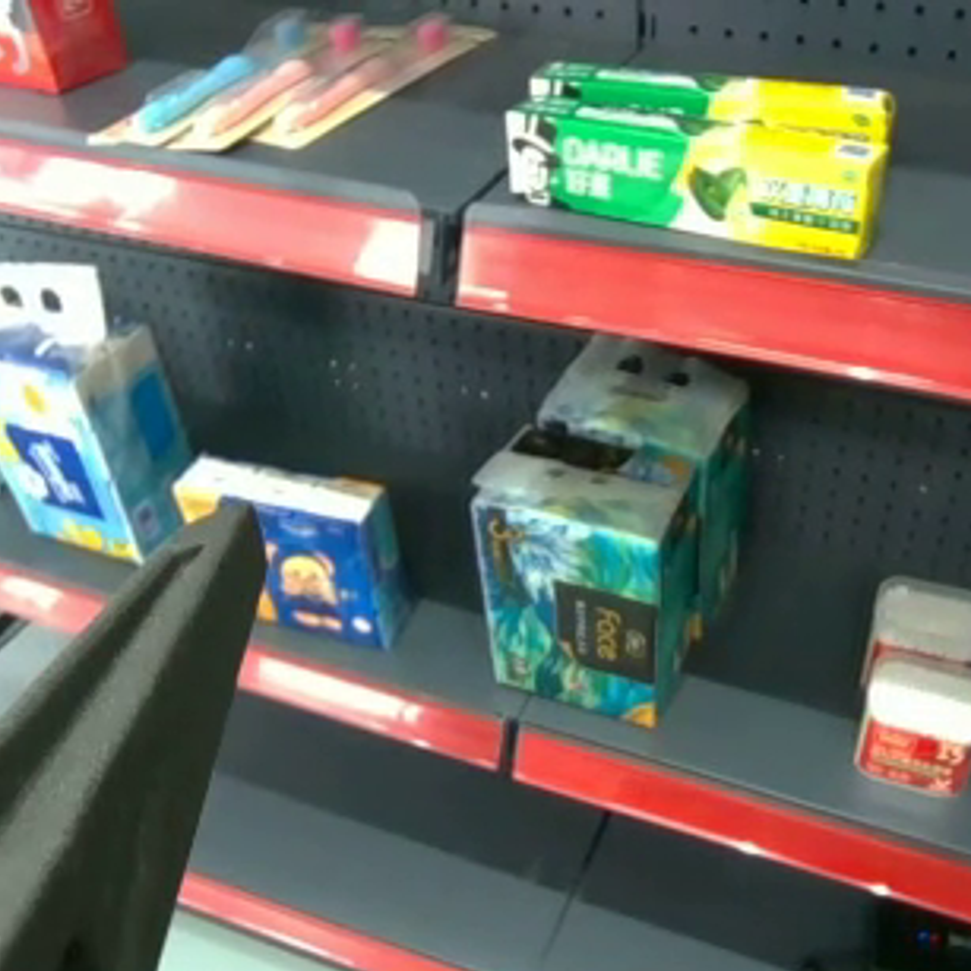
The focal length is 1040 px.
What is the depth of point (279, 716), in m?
1.18
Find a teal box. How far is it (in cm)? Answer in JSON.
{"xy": [71, 400], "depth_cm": 76.2}
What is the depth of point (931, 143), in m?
0.57
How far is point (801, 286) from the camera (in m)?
0.46
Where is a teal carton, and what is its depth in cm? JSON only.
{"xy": [640, 396], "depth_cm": 73.8}
